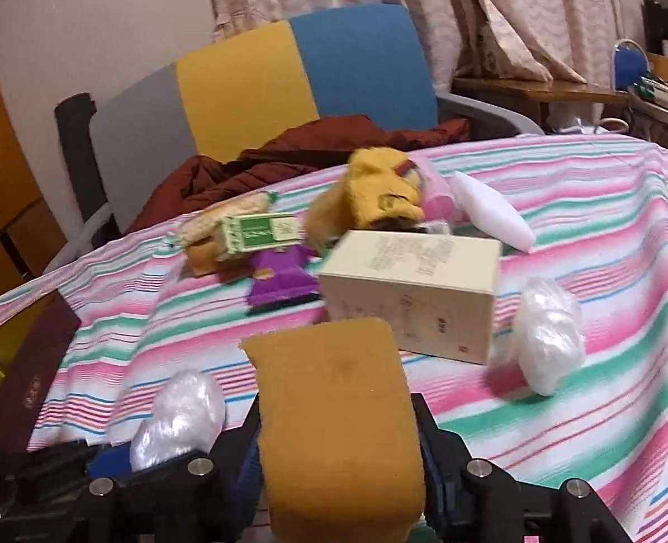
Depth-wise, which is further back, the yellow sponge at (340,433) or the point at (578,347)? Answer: The point at (578,347)
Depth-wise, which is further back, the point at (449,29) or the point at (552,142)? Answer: The point at (449,29)
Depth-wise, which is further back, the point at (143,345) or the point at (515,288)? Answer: The point at (143,345)
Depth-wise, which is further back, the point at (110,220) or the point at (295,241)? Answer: The point at (110,220)
